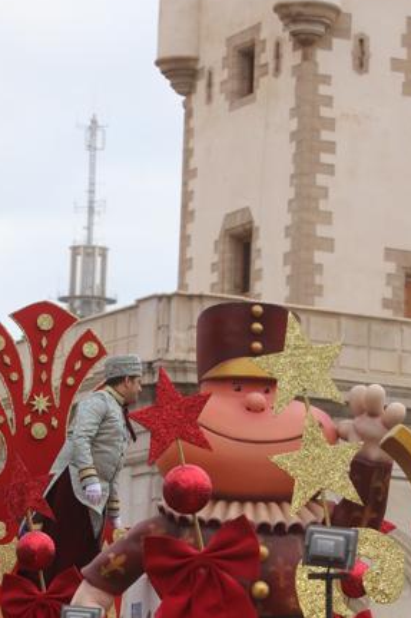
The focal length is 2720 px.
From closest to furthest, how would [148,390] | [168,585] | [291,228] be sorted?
1. [168,585]
2. [148,390]
3. [291,228]

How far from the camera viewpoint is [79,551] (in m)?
14.2

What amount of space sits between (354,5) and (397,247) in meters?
3.70

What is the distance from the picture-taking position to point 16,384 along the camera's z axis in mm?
14602

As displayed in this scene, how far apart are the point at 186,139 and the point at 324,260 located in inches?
183

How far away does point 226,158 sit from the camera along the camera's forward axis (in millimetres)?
43047

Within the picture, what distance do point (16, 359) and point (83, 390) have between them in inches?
550

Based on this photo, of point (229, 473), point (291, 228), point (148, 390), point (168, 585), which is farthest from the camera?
point (291, 228)

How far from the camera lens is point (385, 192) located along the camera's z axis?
41486 mm

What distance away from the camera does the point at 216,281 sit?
1680 inches

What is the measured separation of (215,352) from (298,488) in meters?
3.30

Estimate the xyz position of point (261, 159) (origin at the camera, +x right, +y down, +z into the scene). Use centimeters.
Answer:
(86, -229, 4199)

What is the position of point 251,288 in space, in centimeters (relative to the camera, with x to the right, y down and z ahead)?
(70, -31, 4176)

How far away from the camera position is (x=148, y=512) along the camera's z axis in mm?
29999

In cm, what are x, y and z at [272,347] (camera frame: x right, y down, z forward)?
(32, 18, 1280)

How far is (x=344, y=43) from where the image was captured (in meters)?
41.1

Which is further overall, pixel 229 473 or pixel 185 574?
pixel 229 473

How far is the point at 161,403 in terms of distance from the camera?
10.7m

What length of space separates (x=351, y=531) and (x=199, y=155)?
35320 millimetres

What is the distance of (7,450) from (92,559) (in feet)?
3.10

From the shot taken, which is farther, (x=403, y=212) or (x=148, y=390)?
(x=403, y=212)

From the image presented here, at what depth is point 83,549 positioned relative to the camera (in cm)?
1418
